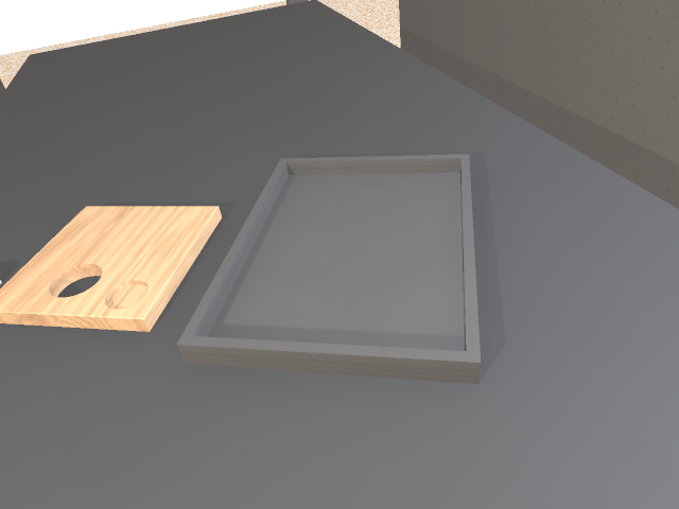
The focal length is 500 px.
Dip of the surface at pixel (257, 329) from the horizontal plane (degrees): 0
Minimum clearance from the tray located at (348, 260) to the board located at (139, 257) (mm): 30
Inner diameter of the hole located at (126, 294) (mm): 24
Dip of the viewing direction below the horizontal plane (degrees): 37
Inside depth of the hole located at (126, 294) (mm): 3
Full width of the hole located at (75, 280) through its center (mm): 31
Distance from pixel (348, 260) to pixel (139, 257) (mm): 131
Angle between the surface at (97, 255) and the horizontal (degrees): 0
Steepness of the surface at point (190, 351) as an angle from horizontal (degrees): 90
